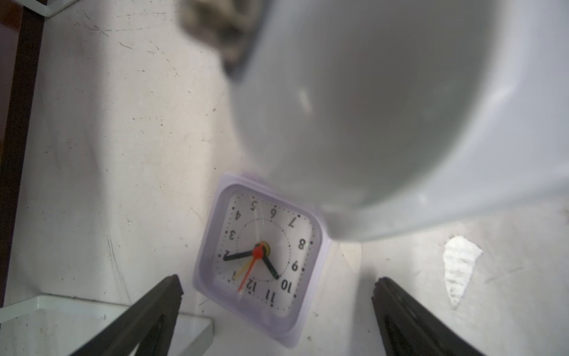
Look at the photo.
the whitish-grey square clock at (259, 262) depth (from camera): 100 mm.
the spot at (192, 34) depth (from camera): 151 mm.
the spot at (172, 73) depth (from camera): 155 mm.
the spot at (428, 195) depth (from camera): 97 mm.
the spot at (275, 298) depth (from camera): 97 mm.
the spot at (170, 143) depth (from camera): 153 mm.
